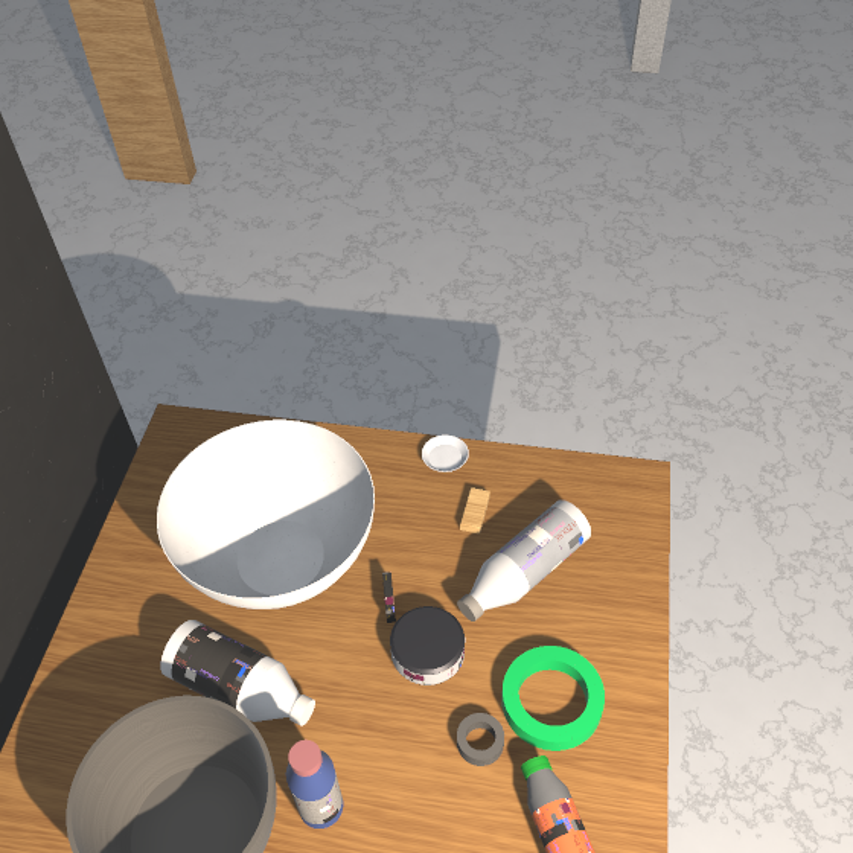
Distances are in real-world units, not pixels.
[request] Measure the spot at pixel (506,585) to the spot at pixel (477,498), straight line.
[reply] roughly 0.155 metres
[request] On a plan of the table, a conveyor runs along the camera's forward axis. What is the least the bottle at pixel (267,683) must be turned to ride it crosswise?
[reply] roughly 27 degrees
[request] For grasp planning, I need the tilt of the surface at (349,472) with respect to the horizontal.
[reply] roughly 67 degrees
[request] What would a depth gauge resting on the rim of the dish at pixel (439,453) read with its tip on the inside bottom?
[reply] roughly 0.009 metres
